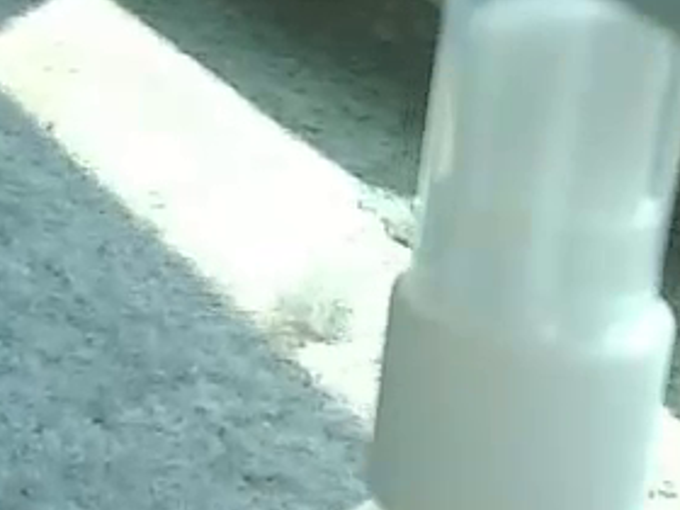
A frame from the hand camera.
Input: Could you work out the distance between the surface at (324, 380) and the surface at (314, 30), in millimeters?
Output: around 246 millimeters
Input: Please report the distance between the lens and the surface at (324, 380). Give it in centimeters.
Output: around 30.8 centimeters
